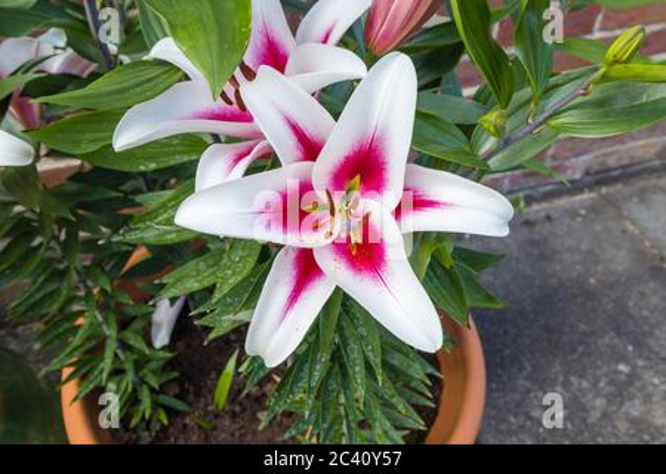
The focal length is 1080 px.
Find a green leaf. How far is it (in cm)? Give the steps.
Pixel: (122, 86)
Edges: (36, 101), (181, 71)
Size in pixels = √((181 - 36)² + (101 - 71)²) = 148 px
Actual size ≈ 8.6 cm
Distance = focal length · actual size / size in pixels = 1080 · 8.6 / 148 = 62.8 cm
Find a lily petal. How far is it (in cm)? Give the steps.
Pixel: (373, 134)
Edges: (342, 191), (403, 55)
Size in pixels = √((403 - 342)² + (191 - 55)²) = 149 px
Actual size ≈ 8.1 cm
Distance = focal length · actual size / size in pixels = 1080 · 8.1 / 149 = 58.7 cm
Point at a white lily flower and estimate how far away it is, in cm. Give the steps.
Pixel: (342, 208)
Edges: (280, 362), (381, 59)
Size in pixels = √((381 - 280)² + (362 - 59)²) = 319 px
Actual size ≈ 17.6 cm
Distance = focal length · actual size / size in pixels = 1080 · 17.6 / 319 = 59.6 cm
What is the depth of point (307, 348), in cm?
81.2
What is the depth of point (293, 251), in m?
0.617
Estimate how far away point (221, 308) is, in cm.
75.1
